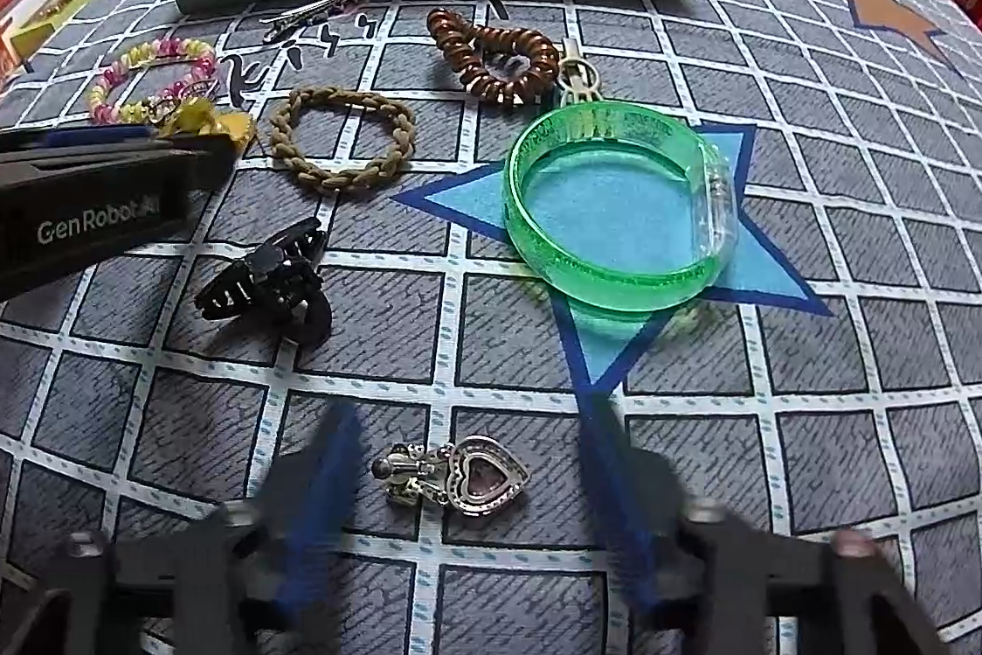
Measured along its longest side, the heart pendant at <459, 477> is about 1.3 inches.
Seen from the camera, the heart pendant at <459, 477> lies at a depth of 4.6 inches.
